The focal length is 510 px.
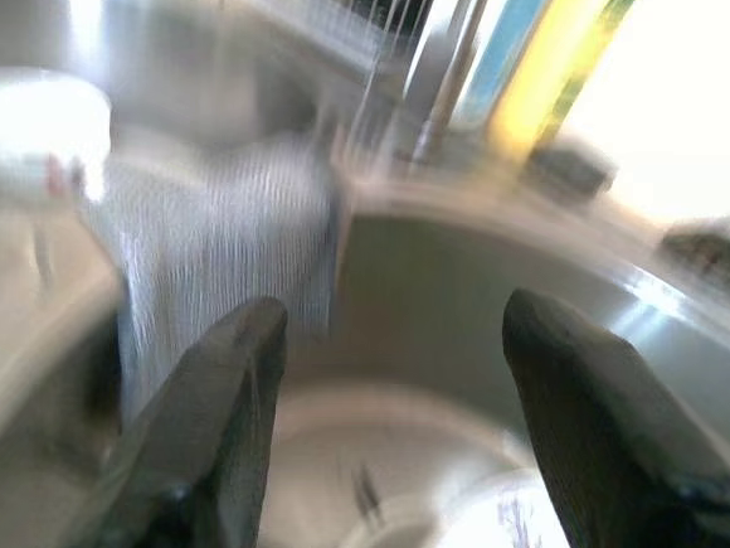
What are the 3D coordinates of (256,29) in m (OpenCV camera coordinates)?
(-0.097, -0.218, 0.447)

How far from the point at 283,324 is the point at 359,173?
0.224 metres

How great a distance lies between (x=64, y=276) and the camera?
17.1cm

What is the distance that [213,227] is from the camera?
221mm

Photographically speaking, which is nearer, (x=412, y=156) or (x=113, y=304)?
(x=113, y=304)

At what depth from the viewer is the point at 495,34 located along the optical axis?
32.3 cm

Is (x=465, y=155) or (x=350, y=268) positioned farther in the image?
(x=465, y=155)

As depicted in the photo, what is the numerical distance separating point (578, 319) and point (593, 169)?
0.331m

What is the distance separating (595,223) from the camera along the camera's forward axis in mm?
362

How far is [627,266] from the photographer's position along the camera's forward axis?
32.4 cm

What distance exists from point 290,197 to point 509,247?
0.138 m

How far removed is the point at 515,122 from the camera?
36.6 cm

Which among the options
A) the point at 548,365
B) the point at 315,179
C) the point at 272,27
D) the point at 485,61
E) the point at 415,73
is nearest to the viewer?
the point at 548,365

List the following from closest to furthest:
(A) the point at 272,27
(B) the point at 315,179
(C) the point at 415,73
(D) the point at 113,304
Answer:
(D) the point at 113,304 < (B) the point at 315,179 < (C) the point at 415,73 < (A) the point at 272,27

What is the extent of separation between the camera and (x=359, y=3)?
40.2cm

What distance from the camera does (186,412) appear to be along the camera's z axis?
0.199 feet

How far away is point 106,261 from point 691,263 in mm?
341

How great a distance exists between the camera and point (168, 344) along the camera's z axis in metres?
0.205

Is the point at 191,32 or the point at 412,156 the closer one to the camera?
the point at 412,156

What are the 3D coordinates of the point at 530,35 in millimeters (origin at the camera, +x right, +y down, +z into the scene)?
(109, -158, 337)

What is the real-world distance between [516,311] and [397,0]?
1.182ft

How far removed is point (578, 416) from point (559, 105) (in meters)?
0.341

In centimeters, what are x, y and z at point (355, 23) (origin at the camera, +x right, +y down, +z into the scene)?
(-0.8, -20.3, 40.8)
